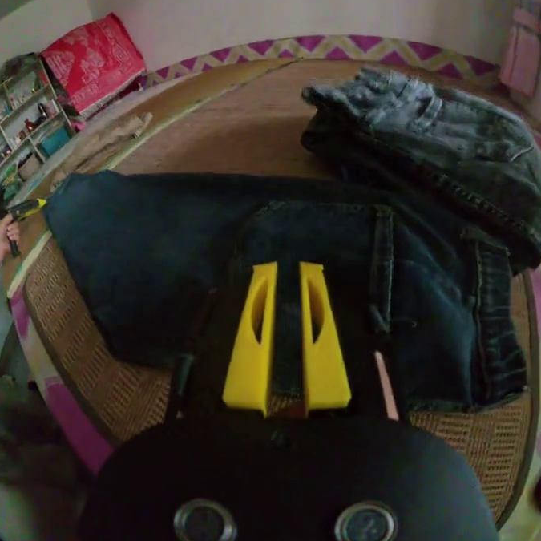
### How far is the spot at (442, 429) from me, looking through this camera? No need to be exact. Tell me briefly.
Close to 156 millimetres.

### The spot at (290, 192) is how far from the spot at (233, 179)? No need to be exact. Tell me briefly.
Around 123 millimetres, point to point.

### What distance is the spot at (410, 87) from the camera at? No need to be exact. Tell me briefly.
Depth: 304 millimetres.

